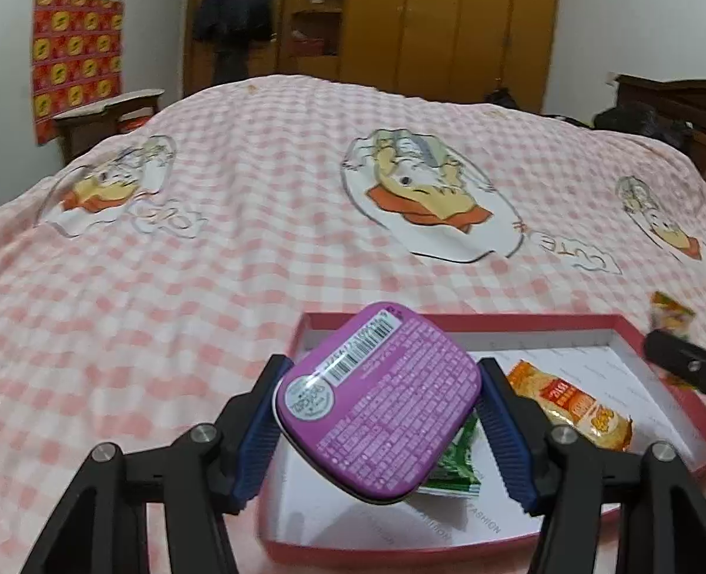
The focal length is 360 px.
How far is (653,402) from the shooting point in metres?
0.203

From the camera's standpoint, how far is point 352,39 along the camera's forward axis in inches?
81.41

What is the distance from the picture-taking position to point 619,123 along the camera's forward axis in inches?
38.76

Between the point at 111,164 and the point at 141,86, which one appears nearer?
the point at 111,164

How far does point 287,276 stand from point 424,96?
8.136 feet

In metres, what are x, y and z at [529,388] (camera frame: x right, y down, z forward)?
(0.116, 0.069, 0.212)

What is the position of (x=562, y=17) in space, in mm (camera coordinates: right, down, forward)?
(1556, -2047, 1807)

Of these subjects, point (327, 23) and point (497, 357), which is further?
point (327, 23)

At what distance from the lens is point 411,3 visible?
6.231 ft

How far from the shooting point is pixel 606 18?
1.358 m

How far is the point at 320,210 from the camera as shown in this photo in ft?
1.407

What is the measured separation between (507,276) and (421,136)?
14.05 inches

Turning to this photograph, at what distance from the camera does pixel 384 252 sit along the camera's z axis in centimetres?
37.8

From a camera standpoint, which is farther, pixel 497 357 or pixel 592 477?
pixel 497 357

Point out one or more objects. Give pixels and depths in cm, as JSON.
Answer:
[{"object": "pink checked bedspread", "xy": [219, 250], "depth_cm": 35.5}, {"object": "purple candy tin", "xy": [378, 406], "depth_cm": 9.2}, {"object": "orange snack packet", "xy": [572, 406], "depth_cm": 19.0}, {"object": "green packet", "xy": [454, 468], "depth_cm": 15.7}, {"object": "shallow pink-rimmed box", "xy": [454, 322], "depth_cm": 26.5}, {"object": "small table", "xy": [107, 115], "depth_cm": 129.1}]

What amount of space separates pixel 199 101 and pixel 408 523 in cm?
82.3

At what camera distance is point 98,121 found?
1.307 m

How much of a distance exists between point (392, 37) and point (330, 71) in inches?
21.21
